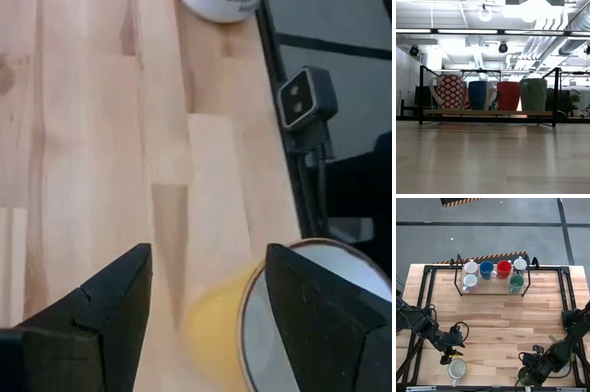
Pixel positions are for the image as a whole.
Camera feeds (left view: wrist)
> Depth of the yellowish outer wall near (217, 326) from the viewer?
18.3 centimeters
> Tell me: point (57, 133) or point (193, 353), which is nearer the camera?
point (193, 353)
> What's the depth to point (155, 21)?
35.0 centimeters
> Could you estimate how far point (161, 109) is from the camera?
31.7 centimeters
